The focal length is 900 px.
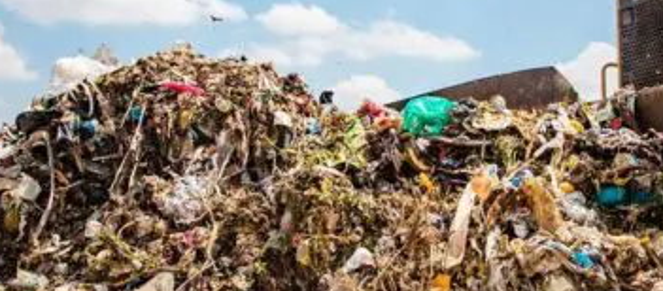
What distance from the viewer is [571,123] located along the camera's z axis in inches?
187

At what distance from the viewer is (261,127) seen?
5409 millimetres

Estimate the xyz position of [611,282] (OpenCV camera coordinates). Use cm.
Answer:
(106, 53, 334)

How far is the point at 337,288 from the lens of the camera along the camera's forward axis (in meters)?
3.93

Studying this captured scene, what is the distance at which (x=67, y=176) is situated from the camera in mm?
5441

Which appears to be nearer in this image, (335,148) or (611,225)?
(611,225)

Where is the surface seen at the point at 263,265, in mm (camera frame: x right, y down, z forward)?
(-306, 560, 4326)

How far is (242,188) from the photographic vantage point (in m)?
4.98

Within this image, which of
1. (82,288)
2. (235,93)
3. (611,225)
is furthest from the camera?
(235,93)

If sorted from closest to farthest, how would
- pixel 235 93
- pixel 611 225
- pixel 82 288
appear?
pixel 611 225
pixel 82 288
pixel 235 93

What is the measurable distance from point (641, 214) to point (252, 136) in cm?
238

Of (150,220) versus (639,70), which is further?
(639,70)

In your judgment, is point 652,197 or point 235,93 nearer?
point 652,197

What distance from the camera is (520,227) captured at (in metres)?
3.75

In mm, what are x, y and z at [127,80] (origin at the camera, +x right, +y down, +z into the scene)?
(-1226, -399, 5849)

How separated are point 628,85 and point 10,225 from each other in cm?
389

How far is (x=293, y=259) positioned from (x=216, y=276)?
1.23 ft

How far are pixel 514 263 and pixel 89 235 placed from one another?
94.6 inches

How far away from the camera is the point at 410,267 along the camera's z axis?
3.87 metres

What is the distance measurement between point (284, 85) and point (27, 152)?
1.56 metres

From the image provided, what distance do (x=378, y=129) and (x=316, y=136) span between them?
1.74 feet

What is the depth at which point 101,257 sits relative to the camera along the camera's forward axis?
467 centimetres

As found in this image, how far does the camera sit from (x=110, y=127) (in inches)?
219
